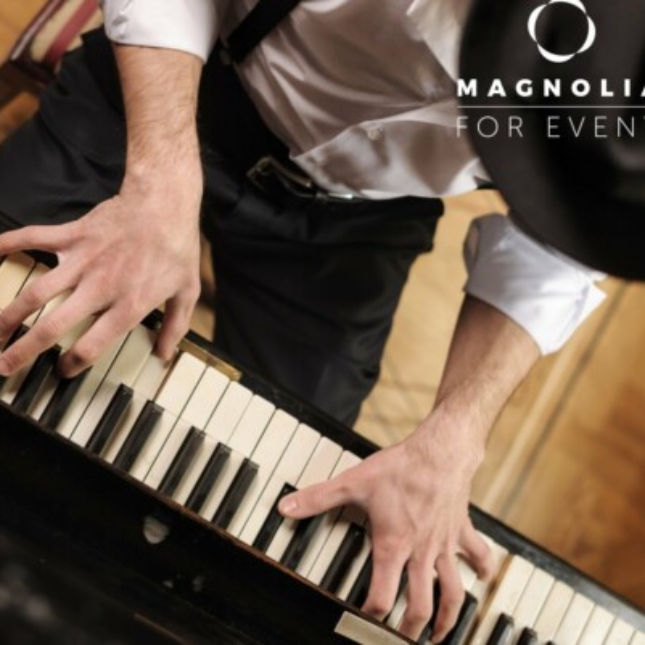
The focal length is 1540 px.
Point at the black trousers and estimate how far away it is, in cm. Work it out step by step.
Location: (251, 229)
Opposite edges: (39, 110), (390, 328)
Apparent size = √((390 − 39)² + (328 − 110)²) = 413 px
Real size ≈ 42.1 cm
Distance = focal length × real size / apparent size = 1540 × 42.1 / 413 = 157.0 cm
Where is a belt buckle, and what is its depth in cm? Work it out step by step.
Location: (282, 177)
Opposite edges: (253, 166), (319, 192)
Apparent size = √((319 − 253)² + (192 − 166)²) = 71 px
Real size ≈ 6.9 cm
Distance = focal length × real size / apparent size = 1540 × 6.9 / 71 = 149.7 cm
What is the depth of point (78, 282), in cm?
125.1
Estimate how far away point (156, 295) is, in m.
1.266
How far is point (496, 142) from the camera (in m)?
1.055
